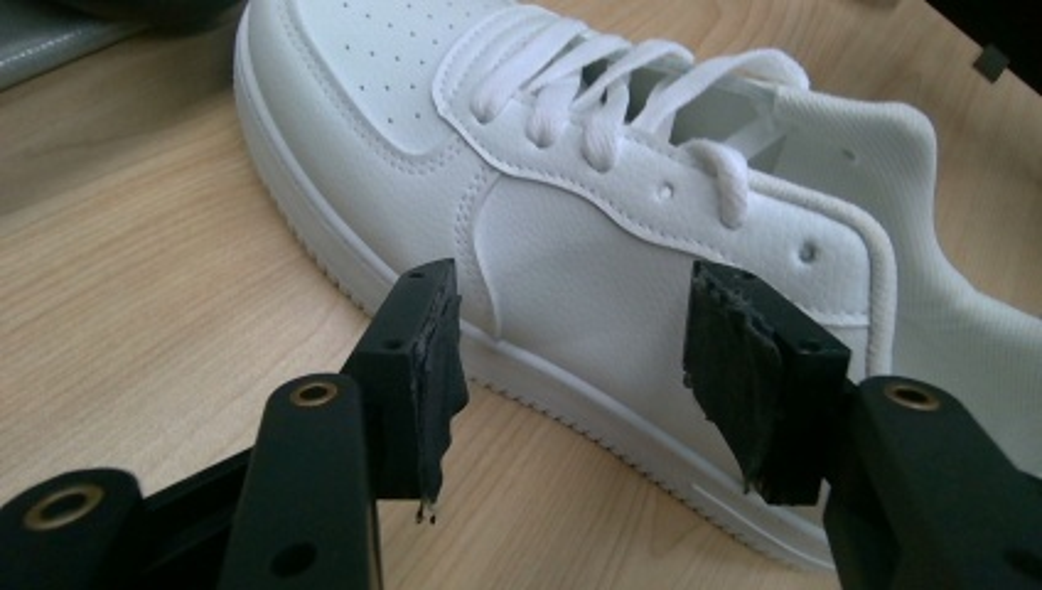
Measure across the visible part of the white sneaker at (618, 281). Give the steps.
Physical size: about 11.4 cm
Endpoints: (543, 407), (758, 51)
Apparent size = sqrt((758 - 543)^2 + (407 - 51)^2) = 416 px
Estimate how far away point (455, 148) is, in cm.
13.5
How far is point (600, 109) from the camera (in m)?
0.129
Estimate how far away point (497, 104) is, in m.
0.133
